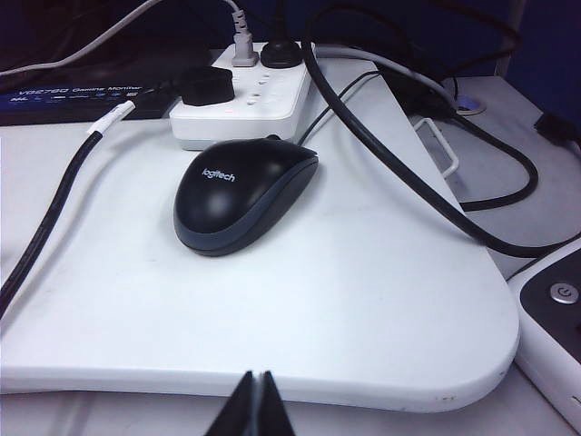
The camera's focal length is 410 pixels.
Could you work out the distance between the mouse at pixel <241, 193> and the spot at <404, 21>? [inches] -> 17.6 in.
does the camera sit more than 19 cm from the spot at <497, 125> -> Yes.
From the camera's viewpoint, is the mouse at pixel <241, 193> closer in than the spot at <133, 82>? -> Yes.
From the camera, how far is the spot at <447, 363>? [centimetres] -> 16.9 cm.
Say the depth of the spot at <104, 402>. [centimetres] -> 20.9 cm.
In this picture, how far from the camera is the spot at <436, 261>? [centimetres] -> 21.4 cm.
